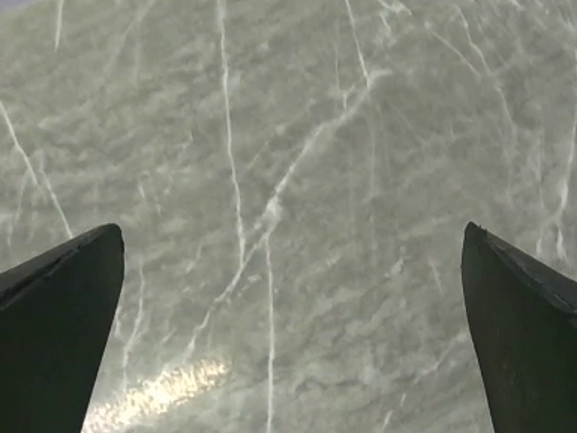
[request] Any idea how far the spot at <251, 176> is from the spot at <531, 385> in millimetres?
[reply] The spot at <251, 176> and the spot at <531, 385> are 377 millimeters apart.
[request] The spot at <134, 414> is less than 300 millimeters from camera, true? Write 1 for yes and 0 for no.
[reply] 0
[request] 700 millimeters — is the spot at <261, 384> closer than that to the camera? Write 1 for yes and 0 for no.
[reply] 1
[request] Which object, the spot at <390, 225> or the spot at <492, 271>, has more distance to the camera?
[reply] Between the spot at <390, 225> and the spot at <492, 271>, the object deeper in the scene is the spot at <390, 225>.
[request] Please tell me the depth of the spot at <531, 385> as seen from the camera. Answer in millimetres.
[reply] The depth at the spot at <531, 385> is 103 millimeters.
